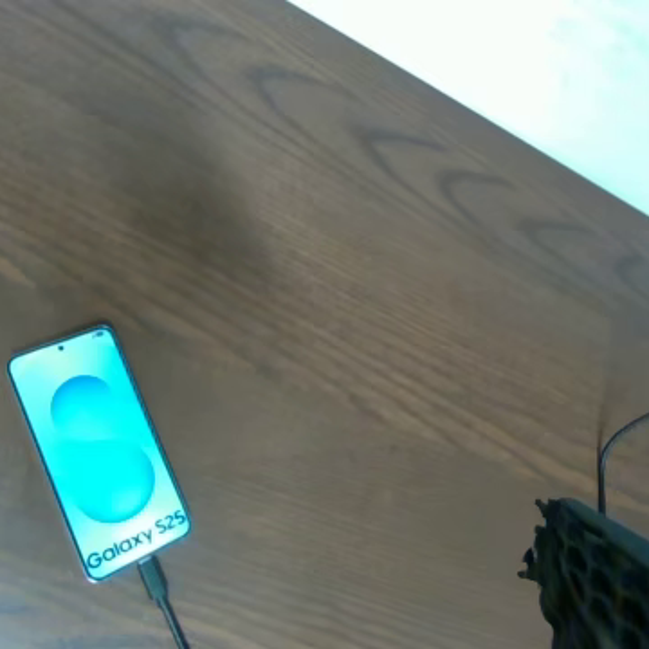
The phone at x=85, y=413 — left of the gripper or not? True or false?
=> true
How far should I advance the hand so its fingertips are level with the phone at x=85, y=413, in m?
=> 0.23m or so.
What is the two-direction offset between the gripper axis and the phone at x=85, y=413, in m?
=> It's 0.11m to the left and 0.14m down.
